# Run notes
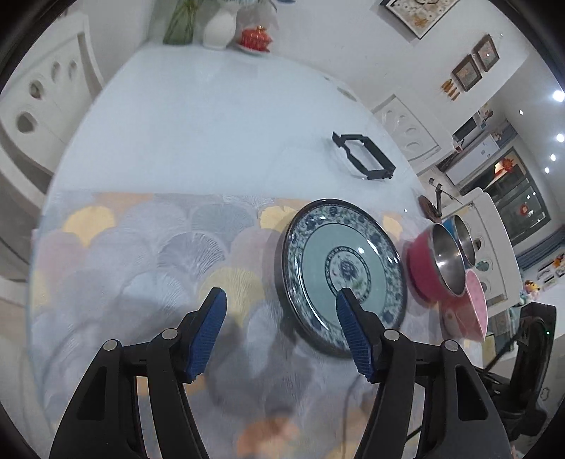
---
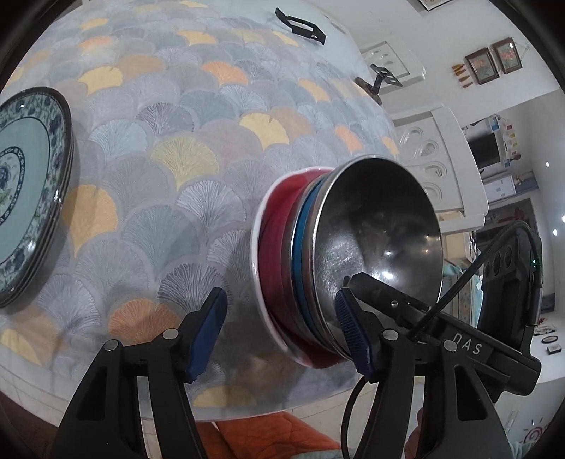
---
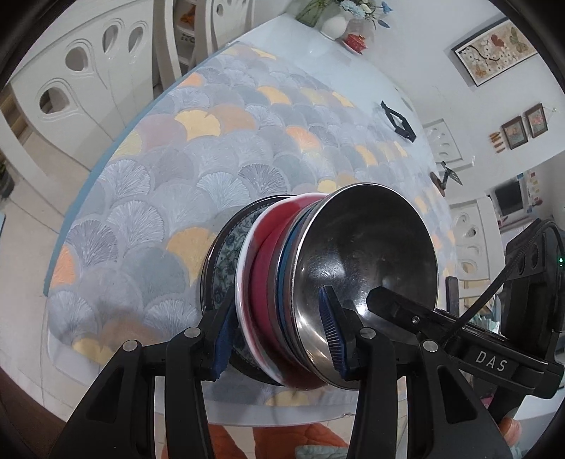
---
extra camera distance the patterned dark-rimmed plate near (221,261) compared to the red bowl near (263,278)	0.053 m
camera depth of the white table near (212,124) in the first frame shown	0.264 m
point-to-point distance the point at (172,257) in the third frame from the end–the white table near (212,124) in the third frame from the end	0.204 m
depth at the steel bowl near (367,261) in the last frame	0.152 m
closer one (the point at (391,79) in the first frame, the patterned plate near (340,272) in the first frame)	the patterned plate near (340,272) in the first frame
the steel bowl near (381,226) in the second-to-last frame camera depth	0.147 m
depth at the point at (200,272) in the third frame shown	0.173 m
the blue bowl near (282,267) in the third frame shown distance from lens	0.100 m
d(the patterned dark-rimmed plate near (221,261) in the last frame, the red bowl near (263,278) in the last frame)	0.065 m
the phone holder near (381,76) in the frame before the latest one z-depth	0.387 m
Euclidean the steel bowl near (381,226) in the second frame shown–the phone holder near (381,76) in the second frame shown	0.491 m
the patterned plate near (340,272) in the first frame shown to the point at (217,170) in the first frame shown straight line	0.175 m
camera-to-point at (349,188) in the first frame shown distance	0.324 m
